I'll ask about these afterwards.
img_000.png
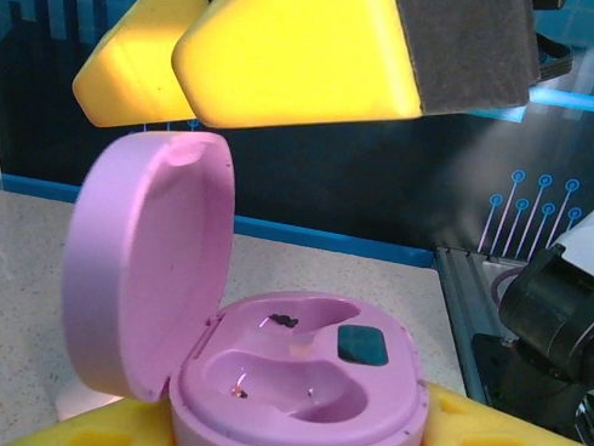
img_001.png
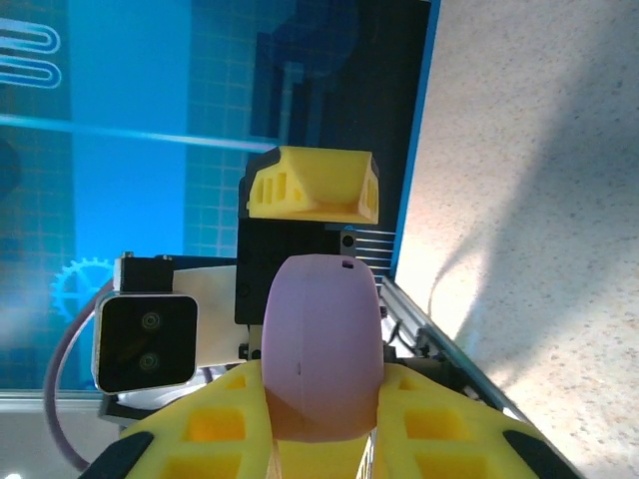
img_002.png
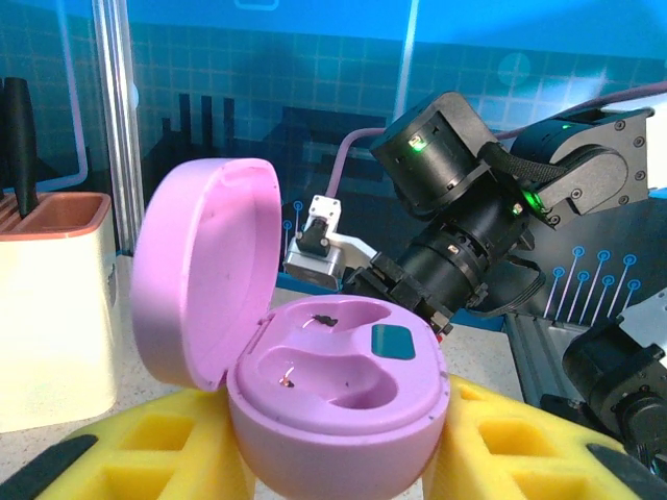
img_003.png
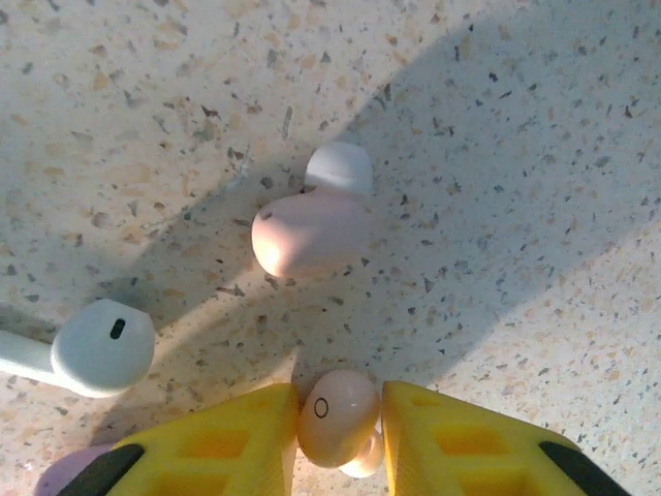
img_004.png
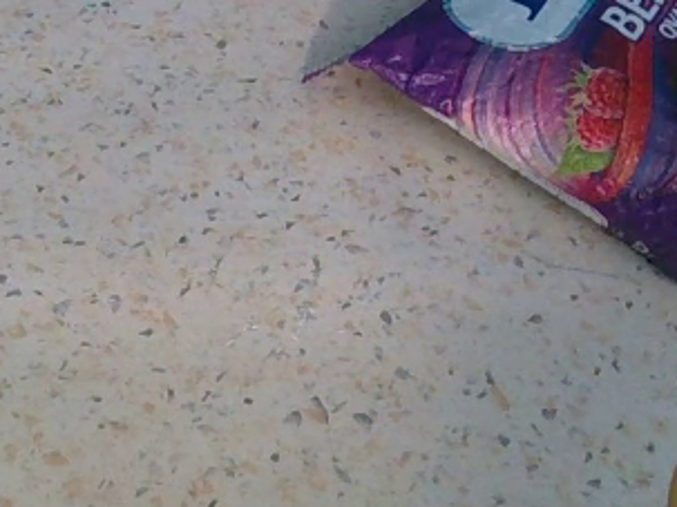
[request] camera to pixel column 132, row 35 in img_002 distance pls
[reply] 27.4 inches
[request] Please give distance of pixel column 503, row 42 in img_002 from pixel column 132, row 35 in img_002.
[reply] 23.9 inches
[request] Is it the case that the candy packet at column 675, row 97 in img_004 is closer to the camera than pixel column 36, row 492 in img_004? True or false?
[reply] False
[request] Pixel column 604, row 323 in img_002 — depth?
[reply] 14.5 inches
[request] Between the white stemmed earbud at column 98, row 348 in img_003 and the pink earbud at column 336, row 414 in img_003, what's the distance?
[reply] 1.8 inches
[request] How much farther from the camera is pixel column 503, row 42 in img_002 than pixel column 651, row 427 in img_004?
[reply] 14.2 inches
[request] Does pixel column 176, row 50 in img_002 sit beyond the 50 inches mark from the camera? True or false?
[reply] False
